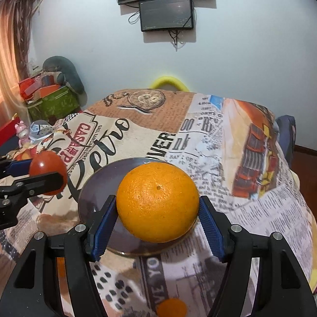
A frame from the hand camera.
Which is nearer to us in this shot, the plate at pixel (97,192) or the tomato at pixel (47,169)?
=> The tomato.
Find the depth of the spot at pixel (149,72). Roughly is fine.
=> 1.13m.
Estimate the true distance between the tomato at pixel (47,169) and the plate at pixel (97,192). Roughly is fine.
=> 0.13m.
Checking: how far is the spot at pixel (118,45) from my camera right now? Roughly is fine.
=> 1.00m.
Along the viewing direction, how far away is the spot at pixel (253,121)? Roughly is fine.
=> 0.37m.
Which is nearer to the camera, would you say: the spot at pixel (170,248) or the spot at pixel (119,69)?
=> The spot at pixel (170,248).
Roughly how far is the spot at pixel (237,123) from the spot at pixel (170,248) in the actual scene? Roughly is fine.
=> 0.34m.
what depth is the spot at pixel (177,225) at
Roughly is fine.
=> 0.09m.
